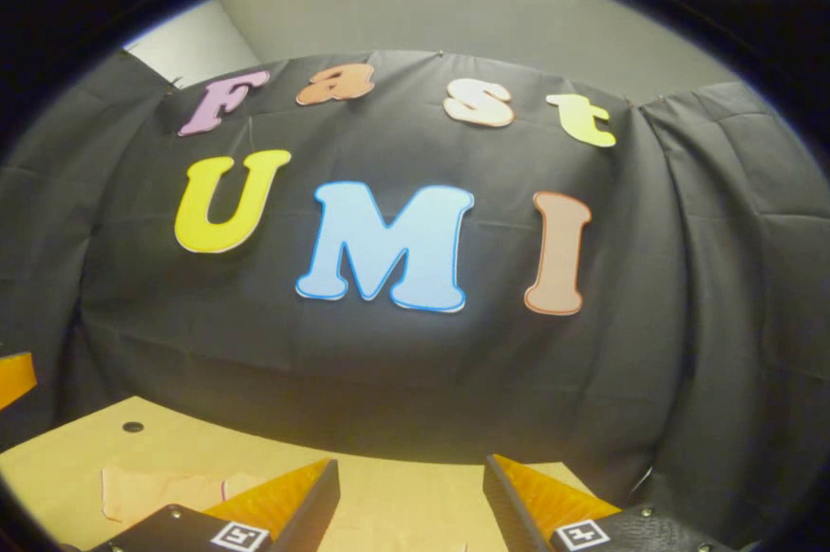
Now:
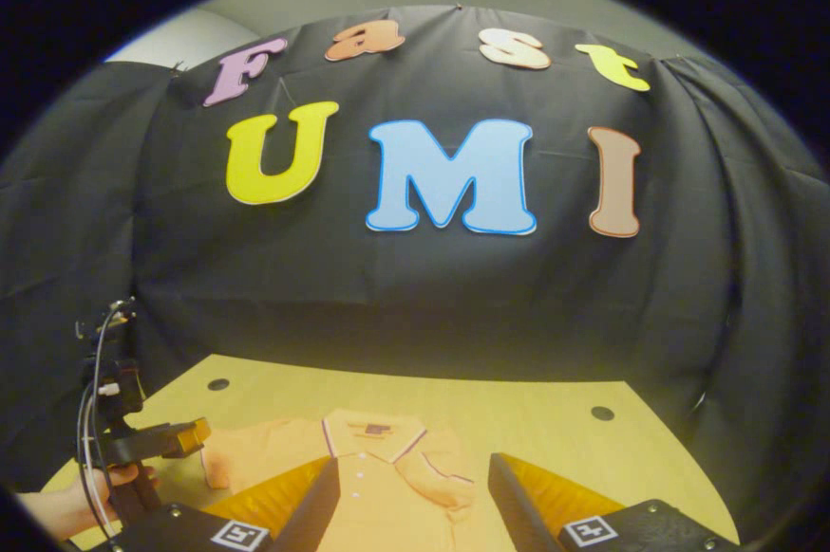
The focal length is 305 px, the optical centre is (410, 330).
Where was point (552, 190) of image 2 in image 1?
[487, 263]
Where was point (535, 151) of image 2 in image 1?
[474, 221]
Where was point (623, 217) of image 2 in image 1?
[563, 293]
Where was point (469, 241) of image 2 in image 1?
[395, 315]
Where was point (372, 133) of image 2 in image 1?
[317, 192]
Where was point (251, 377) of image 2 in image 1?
[166, 425]
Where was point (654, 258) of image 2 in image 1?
[599, 335]
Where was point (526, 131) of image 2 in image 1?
[468, 199]
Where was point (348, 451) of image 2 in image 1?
hidden
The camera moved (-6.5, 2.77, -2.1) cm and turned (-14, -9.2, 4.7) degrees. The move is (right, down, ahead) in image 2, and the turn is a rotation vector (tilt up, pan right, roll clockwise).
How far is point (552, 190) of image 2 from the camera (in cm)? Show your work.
Same point in image 1: (487, 263)
Lens distortion: too large to triangulate
Estimated depth ≈ 52.1 cm
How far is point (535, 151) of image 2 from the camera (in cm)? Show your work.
Same point in image 1: (474, 221)
Lens distortion: too large to triangulate
Estimated depth ≈ 49.6 cm
